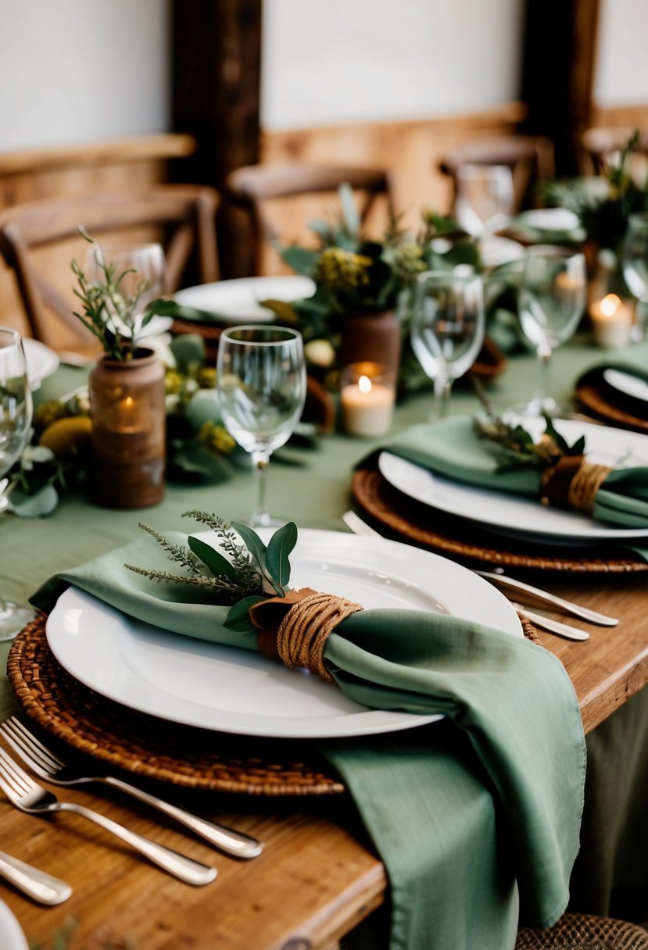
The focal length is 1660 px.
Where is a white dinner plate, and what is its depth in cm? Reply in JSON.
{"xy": [252, 674], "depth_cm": 100.5}
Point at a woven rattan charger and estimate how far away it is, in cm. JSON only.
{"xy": [159, 737], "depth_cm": 95.3}
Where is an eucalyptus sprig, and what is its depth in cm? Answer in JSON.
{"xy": [229, 563], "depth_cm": 104.3}
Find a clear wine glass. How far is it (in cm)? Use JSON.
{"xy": [260, 396], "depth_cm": 120.7}
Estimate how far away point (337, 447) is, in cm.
147.1
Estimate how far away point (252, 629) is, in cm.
100.8
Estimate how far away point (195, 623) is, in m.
1.02
